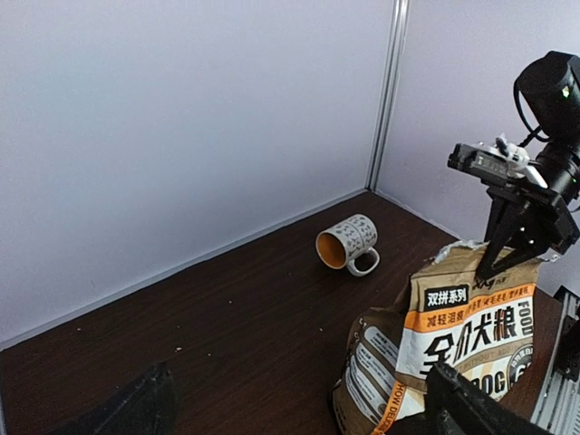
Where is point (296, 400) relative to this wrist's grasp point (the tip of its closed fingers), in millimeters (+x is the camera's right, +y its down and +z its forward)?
(-3, 207, 316)

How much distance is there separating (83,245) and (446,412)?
0.59 m

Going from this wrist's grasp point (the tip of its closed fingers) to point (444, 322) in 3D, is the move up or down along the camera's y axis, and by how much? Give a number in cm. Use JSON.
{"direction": "down", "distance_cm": 3.3}

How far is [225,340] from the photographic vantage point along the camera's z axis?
49.0 cm

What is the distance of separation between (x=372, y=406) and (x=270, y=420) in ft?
0.58

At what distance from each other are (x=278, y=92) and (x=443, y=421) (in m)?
0.65

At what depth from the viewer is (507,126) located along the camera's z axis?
0.63 m

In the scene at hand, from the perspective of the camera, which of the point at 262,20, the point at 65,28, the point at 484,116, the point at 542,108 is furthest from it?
the point at 484,116

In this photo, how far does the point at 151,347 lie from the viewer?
0.46m

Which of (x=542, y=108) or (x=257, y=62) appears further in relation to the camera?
(x=257, y=62)

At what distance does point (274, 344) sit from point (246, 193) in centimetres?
35.1

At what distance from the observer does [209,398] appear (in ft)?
1.30

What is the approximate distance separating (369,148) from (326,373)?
71.7 centimetres

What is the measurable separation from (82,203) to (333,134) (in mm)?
625

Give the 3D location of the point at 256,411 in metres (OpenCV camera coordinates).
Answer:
(-0.061, 0.270, 0.388)

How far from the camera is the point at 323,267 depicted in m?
0.67

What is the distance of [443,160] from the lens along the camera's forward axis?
0.81 m

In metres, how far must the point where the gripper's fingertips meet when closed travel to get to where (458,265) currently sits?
0.22

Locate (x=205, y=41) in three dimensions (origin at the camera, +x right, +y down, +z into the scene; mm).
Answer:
(-165, -330, 458)

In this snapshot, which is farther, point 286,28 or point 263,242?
point 263,242

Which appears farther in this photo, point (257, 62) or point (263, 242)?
point (263, 242)

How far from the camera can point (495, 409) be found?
58mm

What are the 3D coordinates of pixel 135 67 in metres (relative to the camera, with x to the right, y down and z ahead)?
(-0.264, -0.259, 0.402)

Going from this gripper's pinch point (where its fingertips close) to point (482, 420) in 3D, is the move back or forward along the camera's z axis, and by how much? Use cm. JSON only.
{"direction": "back", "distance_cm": 3.7}

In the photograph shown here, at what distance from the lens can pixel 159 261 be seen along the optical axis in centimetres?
60.6

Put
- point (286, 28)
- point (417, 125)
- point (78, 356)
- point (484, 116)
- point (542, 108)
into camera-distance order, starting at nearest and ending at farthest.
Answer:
1. point (542, 108)
2. point (78, 356)
3. point (286, 28)
4. point (484, 116)
5. point (417, 125)

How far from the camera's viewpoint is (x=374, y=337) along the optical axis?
293 mm
